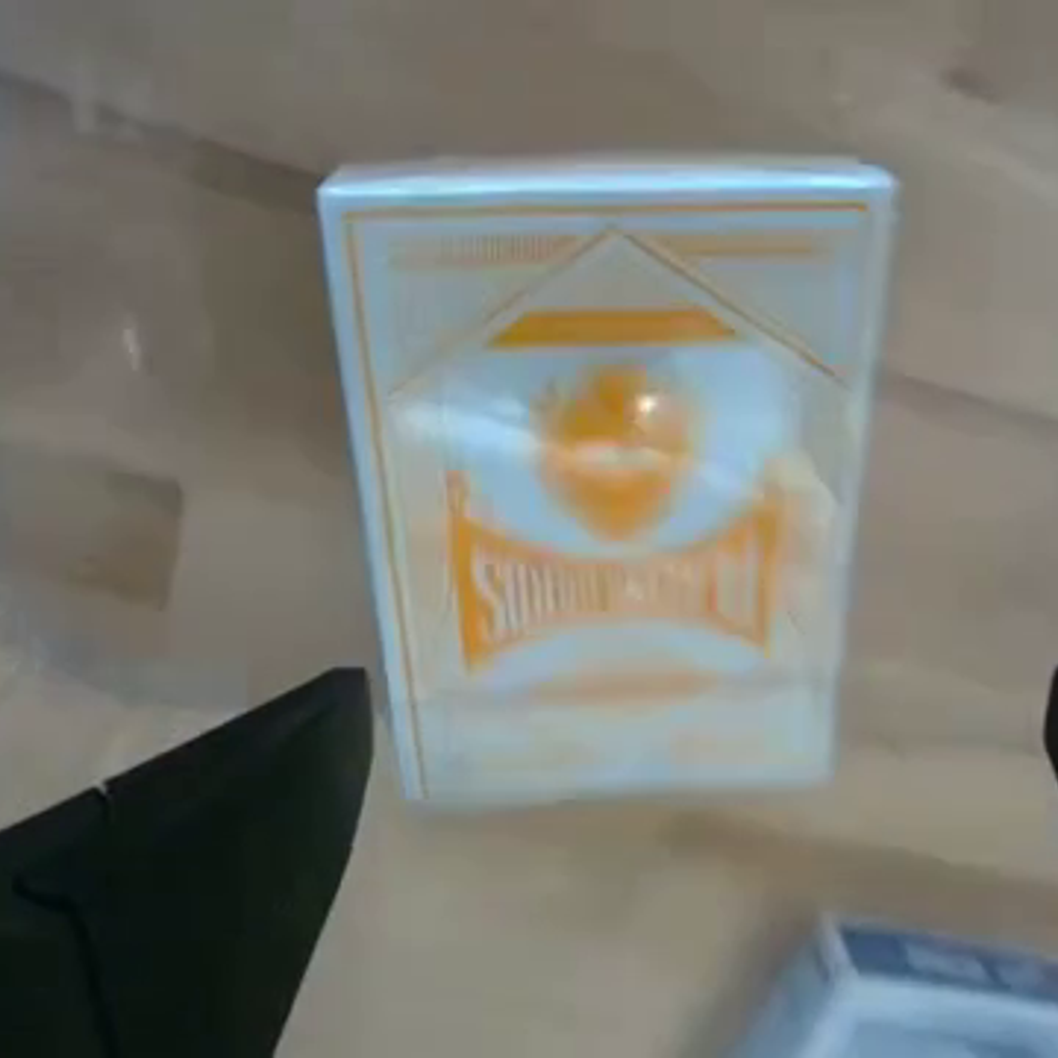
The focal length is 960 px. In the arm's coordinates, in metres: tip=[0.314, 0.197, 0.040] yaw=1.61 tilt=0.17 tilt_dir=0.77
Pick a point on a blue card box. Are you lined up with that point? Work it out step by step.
Blue card box: pixel (933, 994)
Where the gripper would land: (681, 586)
Offset right in the picture ≈ 0.055 m
Offset up in the picture ≈ -0.103 m
Picture right, in the arm's axes = (cos(yaw), sin(yaw)) = (cos(1.61), sin(1.61)) = (-0.039, 0.999)
Picture up, in the arm's axes = (-sin(yaw), cos(yaw)) = (-0.999, -0.039)
Move = offset right · picture right + offset up · picture up = 0.055 · (-0.039, 0.999) + (-0.103) · (-0.999, -0.039) = (0.101, 0.059) m
Target = tip + move = (0.314, 0.197) + (0.101, 0.059) = (0.415, 0.256) m
Distance to move = √(0.101² + 0.059²) = 0.117 m
Lined up (within 0.02 m)? 0.117 ≥ 0.02, so no
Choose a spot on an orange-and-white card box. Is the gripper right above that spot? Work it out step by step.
Orange-and-white card box: pixel (606, 518)
Where the gripper would land: (681, 586)
Offset right in the picture ≈ -0.010 m
Offset up in the picture ≈ 0.011 m
Picture right, in the arm's axes = (cos(yaw), sin(yaw)) = (cos(1.61), sin(1.61)) = (-0.039, 0.999)
Picture up, in the arm's axes = (-sin(yaw), cos(yaw)) = (-0.999, -0.039)
Move = offset right · picture right + offset up · picture up = -0.010 · (-0.039, 0.999) + 0.011 · (-0.999, -0.039) = (-0.011, -0.010) m
Target = tip + move = (0.314, 0.197) + (-0.011, -0.010) = (0.303, 0.187) m
Distance to move = √((-0.011)² + (-0.010)²) = 0.015 m
Lined up (within 0.02 m)? 0.015 < 0.02, so yes
